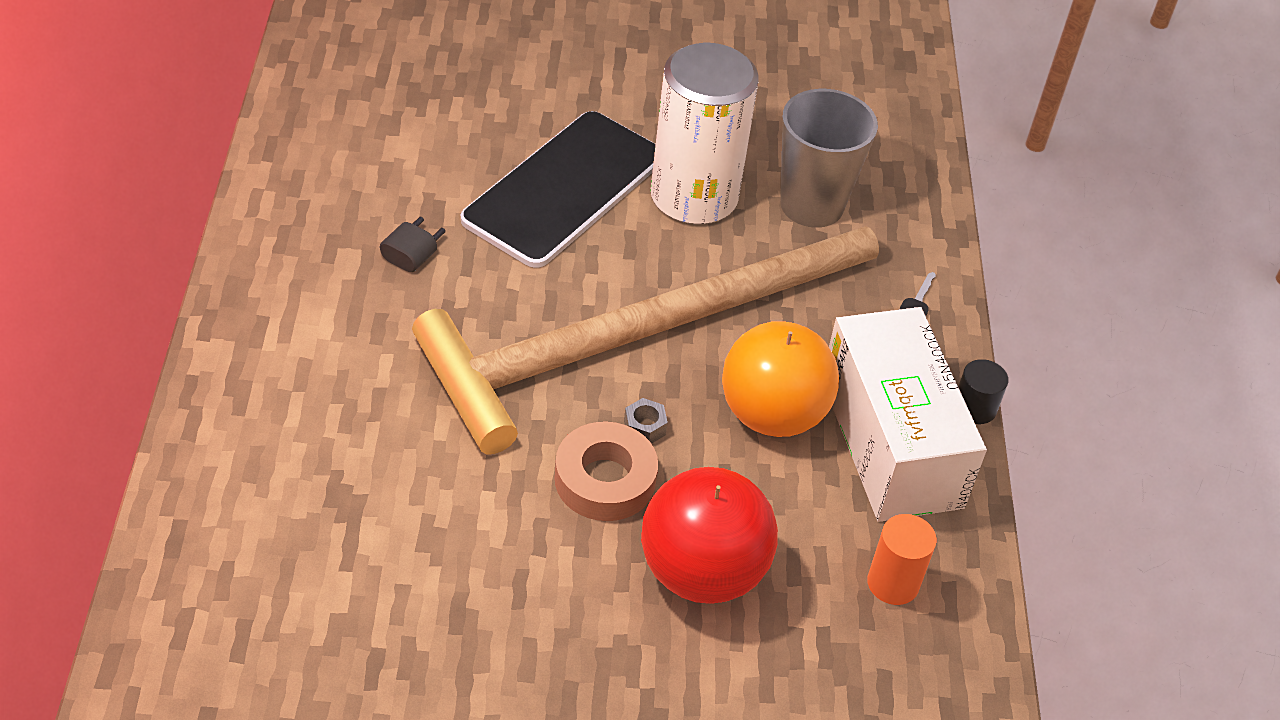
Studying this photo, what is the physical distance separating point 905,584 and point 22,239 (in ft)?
2.25

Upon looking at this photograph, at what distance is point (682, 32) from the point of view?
1.39 m

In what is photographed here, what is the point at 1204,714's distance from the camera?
1763 millimetres

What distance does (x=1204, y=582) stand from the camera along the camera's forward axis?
73.79 inches

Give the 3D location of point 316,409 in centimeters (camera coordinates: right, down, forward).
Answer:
(-21.1, 3.2, 109.8)

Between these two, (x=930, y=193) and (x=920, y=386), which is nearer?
(x=920, y=386)

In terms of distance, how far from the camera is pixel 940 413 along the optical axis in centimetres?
105.4

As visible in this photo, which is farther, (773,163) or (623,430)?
(773,163)

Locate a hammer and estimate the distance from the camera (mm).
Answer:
(612,330), 1133 mm

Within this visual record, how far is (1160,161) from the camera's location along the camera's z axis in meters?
2.34

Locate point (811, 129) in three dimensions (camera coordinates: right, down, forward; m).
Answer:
(0.126, -0.170, 1.241)

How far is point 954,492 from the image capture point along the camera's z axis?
1.07 meters

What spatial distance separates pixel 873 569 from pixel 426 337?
33.1 centimetres

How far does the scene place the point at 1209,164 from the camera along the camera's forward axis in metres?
2.34

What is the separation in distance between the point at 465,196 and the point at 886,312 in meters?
0.33

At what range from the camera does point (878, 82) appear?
1364 millimetres

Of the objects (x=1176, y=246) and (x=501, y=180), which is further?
(x=1176, y=246)

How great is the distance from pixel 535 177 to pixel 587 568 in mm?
342
